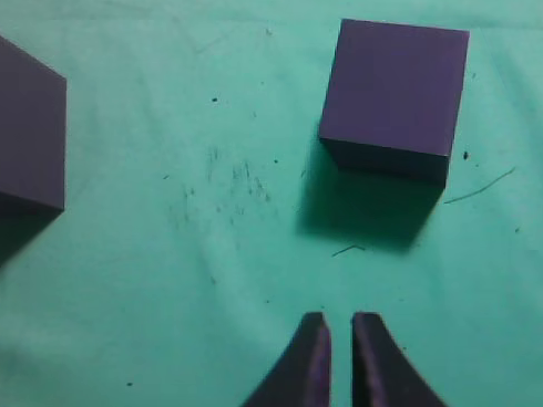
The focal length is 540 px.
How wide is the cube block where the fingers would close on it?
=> 5.7 centimeters
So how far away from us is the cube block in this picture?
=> 23.3 centimeters
